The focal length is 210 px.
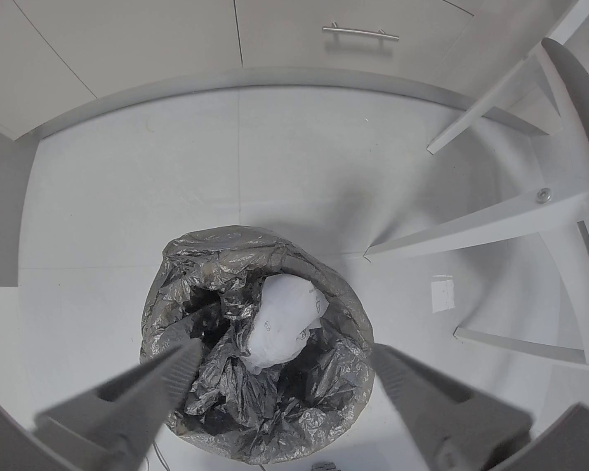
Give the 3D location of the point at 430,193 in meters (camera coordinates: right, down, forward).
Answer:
(0.359, -0.111, 0.507)

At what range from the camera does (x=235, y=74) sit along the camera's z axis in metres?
0.443

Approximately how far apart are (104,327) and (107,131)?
0.541 metres

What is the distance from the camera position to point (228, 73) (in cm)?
43.2

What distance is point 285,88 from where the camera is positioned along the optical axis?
0.516 meters

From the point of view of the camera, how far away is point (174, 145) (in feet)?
1.506

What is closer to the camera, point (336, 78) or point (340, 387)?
point (340, 387)

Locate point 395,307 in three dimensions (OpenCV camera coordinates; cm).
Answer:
(23.3, 16.4, 45.1)

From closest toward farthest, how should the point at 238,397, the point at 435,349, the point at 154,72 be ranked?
the point at 238,397
the point at 154,72
the point at 435,349

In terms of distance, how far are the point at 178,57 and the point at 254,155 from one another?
0.915 ft

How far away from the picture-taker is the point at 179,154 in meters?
0.457

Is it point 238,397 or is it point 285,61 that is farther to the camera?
point 285,61

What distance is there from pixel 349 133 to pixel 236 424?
1.961ft

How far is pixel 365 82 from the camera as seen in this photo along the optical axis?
0.499 m

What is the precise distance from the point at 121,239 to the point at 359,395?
1.794ft

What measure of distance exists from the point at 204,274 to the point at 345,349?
6.05 inches

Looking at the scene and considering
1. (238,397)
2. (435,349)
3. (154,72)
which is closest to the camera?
(238,397)

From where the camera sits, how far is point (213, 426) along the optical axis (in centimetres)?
15.9

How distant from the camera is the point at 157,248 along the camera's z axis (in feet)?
1.366

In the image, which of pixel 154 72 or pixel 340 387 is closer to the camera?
pixel 340 387

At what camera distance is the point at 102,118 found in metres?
0.451

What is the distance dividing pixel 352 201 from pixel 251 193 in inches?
8.98

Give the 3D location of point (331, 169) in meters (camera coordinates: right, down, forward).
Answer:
(0.086, -0.154, 0.486)
